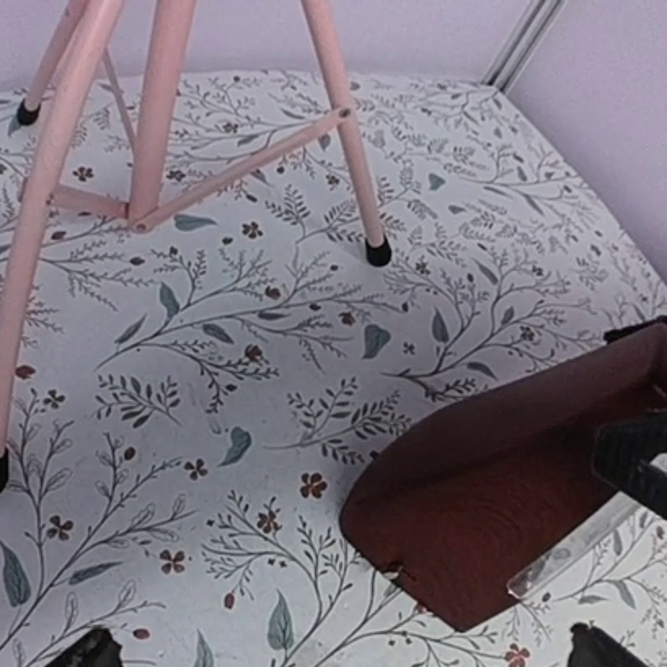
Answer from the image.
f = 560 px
Input: Which direction must the pink tripod music stand @ (x=79, y=41) be moved, horizontally, to be centred in the photograph?
Output: right
Input: To place the pink tripod music stand @ (x=79, y=41) at the slanting leg @ (x=354, y=145), which direction across the image would it travel, left or right?
Output: right
Input: Which is true of the pink tripod music stand @ (x=79, y=41) compared with the slanting leg @ (x=354, y=145): it is farther from the camera, or it is closer to the camera?
Output: closer
Input: Approaching the slanting leg @ (x=354, y=145): gripper up or down in frame?
Output: up
